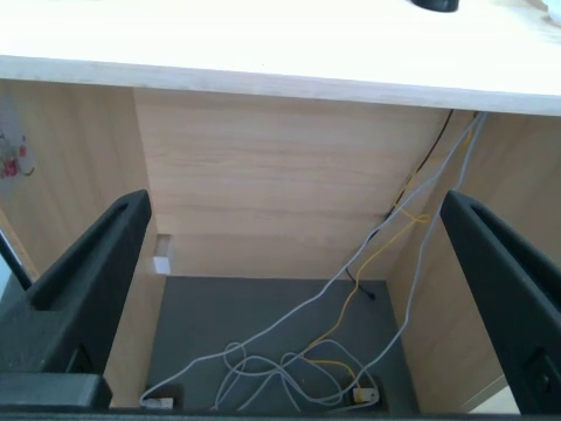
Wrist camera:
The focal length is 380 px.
Operator: How far away from the viewer does the spot at column 449, row 87 sit in m?
Robot: 0.280
Operator: How far away from the viewer does the spot at column 329, row 57 sit in m?
Robot: 0.299
Operator: How far away from the viewer does the spot at column 357, row 309 sit in m?
Robot: 1.246
Operator: How far away from the viewer does the spot at column 364, row 213 sit in m?
Robot: 1.103
